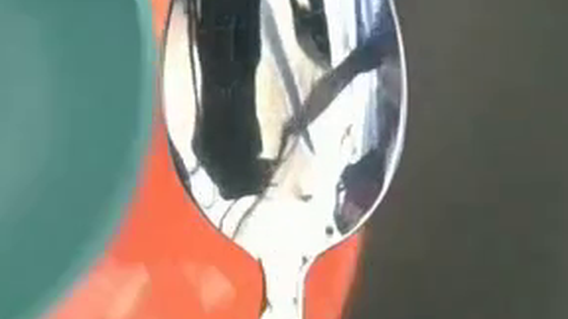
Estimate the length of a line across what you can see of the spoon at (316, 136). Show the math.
Actual size ≈ 3.7 cm
Opposite edges: (170, 136), (401, 136)
Apparent size = 401 - 170 = 231 px
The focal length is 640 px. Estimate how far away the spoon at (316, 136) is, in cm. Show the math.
Depth = focal length × actual size / apparent size = 640 × 3.7 / 231 = 10.3 cm
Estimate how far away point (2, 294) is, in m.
0.156
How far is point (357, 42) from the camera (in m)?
0.098
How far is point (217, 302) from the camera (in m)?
0.216
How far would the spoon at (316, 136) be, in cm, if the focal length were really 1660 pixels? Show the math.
Depth = focal length × actual size / apparent size = 1660 × 3.7 / 231 = 26.6 cm
